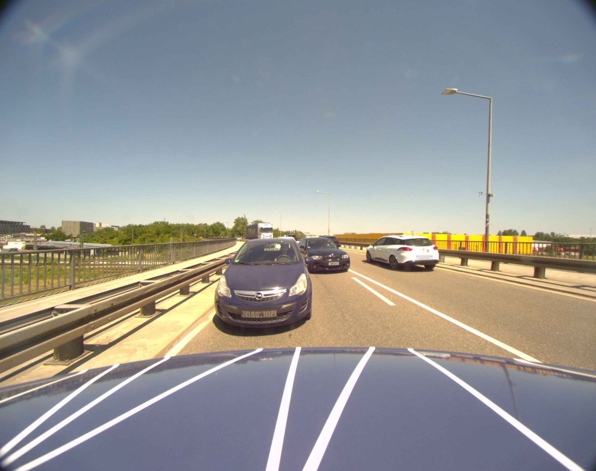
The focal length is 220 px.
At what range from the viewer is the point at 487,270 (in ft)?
28.8

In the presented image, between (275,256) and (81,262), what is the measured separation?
4.91 metres

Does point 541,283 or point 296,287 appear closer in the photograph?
point 296,287

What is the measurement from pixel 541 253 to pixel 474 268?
2323 mm

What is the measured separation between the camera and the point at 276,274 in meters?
3.98

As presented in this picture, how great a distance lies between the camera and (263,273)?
3926 mm

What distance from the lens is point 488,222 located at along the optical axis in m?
11.2

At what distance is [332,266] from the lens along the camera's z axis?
822 centimetres

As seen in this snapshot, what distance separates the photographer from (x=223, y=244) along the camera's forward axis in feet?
62.9

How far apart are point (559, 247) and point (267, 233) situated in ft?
122

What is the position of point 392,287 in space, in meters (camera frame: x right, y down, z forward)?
(2.91, 1.59, 6.67)

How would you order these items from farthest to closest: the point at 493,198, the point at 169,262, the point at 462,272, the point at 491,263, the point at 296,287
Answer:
1. the point at 493,198
2. the point at 169,262
3. the point at 462,272
4. the point at 491,263
5. the point at 296,287

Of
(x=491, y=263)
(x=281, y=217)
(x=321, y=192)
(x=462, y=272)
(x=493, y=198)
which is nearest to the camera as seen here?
(x=491, y=263)

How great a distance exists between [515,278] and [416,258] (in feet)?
10.1

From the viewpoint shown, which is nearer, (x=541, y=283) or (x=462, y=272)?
(x=541, y=283)

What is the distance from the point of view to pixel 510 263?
706 centimetres

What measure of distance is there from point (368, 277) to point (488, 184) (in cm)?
877

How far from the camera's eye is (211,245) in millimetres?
15524

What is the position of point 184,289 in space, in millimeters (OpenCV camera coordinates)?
(-2373, 1126, 4553)

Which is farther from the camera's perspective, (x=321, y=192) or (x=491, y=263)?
(x=321, y=192)

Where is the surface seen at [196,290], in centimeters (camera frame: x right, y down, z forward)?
(-284, 156, 613)

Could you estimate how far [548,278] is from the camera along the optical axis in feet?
23.0

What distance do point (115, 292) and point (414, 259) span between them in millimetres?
9261
